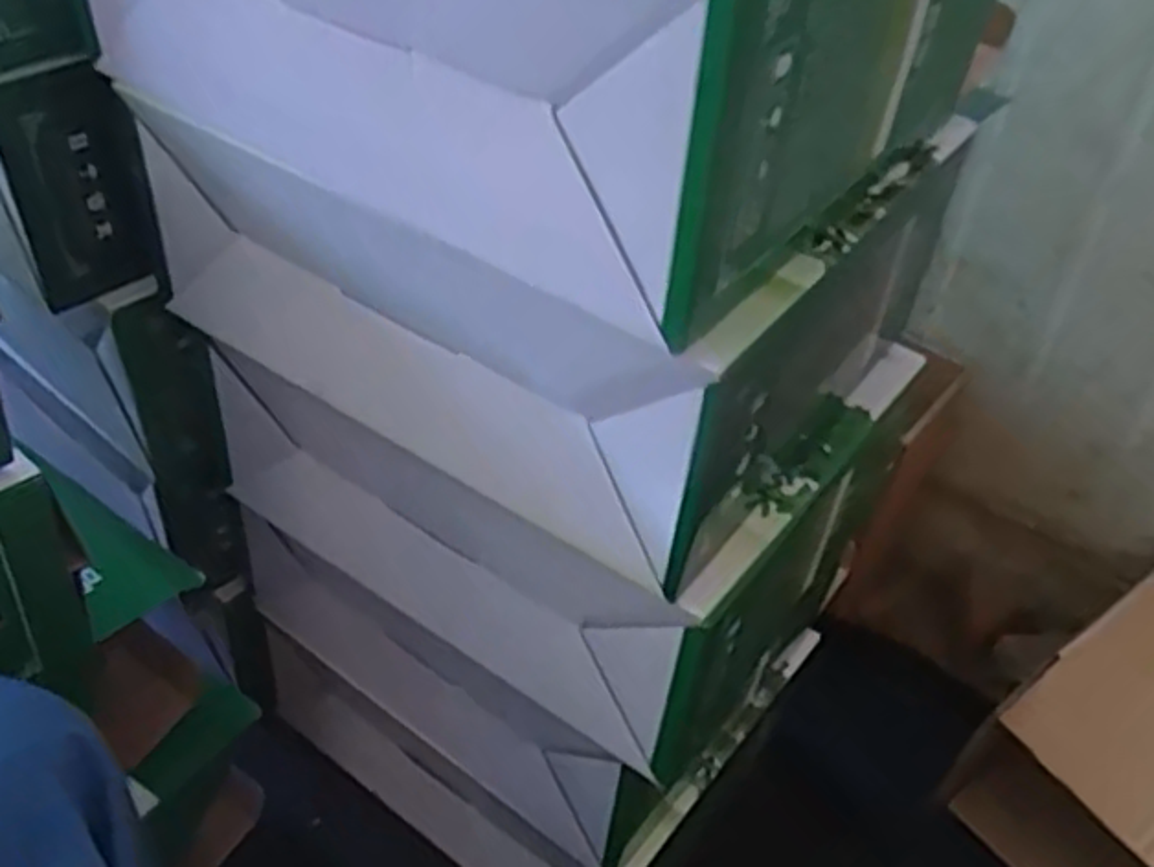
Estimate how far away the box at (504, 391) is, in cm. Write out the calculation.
Edges: (134, 112), (978, 123)
True span ~ 46.1 cm
Span in the image = sqrt((978 - 134)**2 + (123 - 112)**2) = 844 px
Focal length ~ 1060 px
Depth = focal length * true span / span in the image = 1060 * 46.1 / 844 = 57.9 cm
